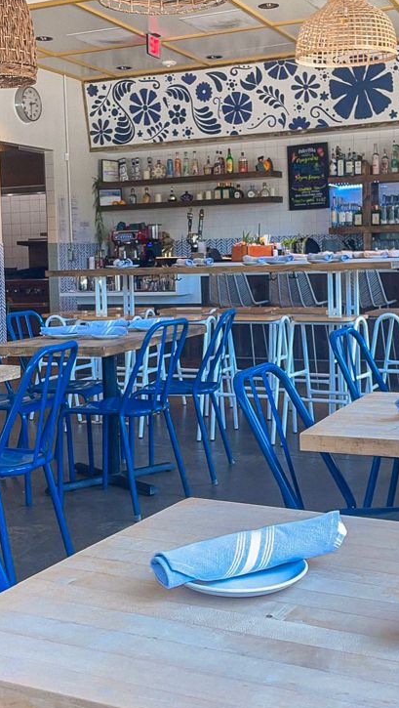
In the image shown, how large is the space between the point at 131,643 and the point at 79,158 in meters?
10.4

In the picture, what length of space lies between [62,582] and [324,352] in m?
7.27

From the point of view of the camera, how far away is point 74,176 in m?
10.9

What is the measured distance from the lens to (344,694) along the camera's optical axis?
89cm

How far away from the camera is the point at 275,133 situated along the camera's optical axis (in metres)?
10.3

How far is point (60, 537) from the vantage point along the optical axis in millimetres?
3885

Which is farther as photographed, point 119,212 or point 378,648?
point 119,212

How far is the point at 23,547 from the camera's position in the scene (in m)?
3.77

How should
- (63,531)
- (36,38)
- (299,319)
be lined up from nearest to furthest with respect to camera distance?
(63,531), (299,319), (36,38)

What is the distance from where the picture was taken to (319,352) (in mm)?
8465

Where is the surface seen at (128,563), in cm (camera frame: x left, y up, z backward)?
(10, -30, -130)

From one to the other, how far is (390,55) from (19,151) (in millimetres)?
6786

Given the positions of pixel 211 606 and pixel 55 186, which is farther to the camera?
pixel 55 186

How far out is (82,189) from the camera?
11035 mm

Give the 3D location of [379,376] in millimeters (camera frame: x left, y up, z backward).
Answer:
(-657, -80, -3253)

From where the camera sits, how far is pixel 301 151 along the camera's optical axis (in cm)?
1038

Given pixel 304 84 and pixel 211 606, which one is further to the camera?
pixel 304 84

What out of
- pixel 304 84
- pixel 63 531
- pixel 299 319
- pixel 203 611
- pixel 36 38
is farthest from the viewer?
pixel 304 84

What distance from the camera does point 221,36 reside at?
8601 millimetres

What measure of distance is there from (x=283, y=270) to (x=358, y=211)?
3639 millimetres

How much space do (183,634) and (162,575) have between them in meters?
0.12

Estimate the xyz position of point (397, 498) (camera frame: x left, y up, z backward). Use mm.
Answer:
(-936, -679, -4267)

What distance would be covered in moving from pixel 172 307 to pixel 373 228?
287 centimetres
